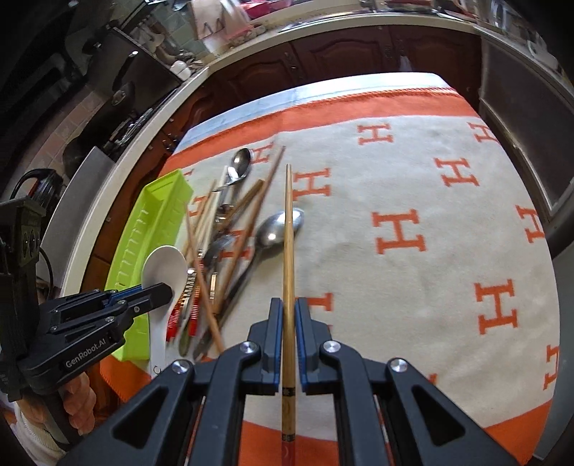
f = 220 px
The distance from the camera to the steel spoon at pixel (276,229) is 230 mm.
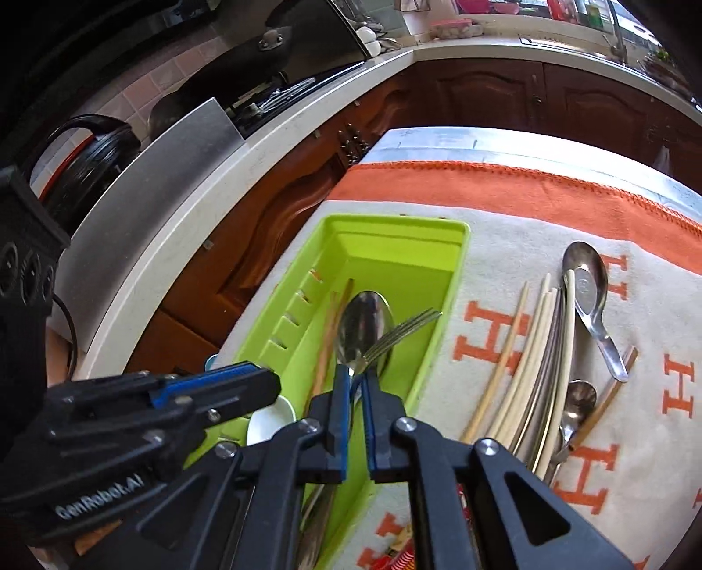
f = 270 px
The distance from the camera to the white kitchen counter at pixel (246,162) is 268 mm.
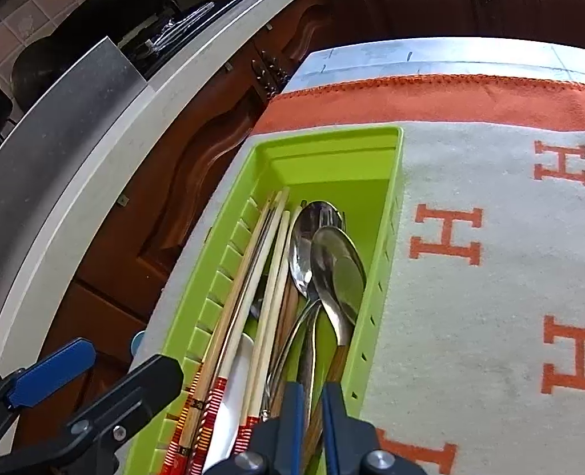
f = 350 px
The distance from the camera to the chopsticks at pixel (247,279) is 233 mm.
